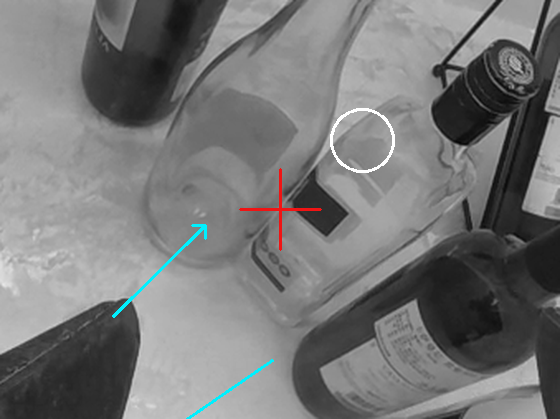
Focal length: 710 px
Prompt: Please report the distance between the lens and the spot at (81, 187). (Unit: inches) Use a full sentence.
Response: Seen from the camera, the spot at (81, 187) lies at a depth of 19.8 inches.

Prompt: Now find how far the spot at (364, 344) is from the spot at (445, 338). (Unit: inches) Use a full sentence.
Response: The distance separating the spot at (445, 338) and the spot at (364, 344) is roughly 2.6 inches.

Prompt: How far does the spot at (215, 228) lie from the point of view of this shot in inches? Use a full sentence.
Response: Along the camera's viewing axis, the spot at (215, 228) is 18.3 inches out.

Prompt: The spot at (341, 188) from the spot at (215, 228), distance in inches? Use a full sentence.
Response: distance from the spot at (341, 188) to the spot at (215, 228) is roughly 4.6 inches

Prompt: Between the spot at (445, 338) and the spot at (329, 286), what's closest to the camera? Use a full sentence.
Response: Of the spot at (445, 338) and the spot at (329, 286), the one in front from the camera's view is the spot at (445, 338).

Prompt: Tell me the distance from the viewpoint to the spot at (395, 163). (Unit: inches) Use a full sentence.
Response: From the viewpoint of this photo, the spot at (395, 163) is 14.0 inches away.

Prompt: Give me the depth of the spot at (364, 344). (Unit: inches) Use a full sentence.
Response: The distance from the camera to the spot at (364, 344) is 15.7 inches.

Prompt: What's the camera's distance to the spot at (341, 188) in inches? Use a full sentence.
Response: The camera is separated from the spot at (341, 188) by 14.8 inches.

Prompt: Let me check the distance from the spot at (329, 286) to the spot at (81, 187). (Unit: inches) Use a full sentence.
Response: The actual distance between the spot at (329, 286) and the spot at (81, 187) is close to 7.3 inches.

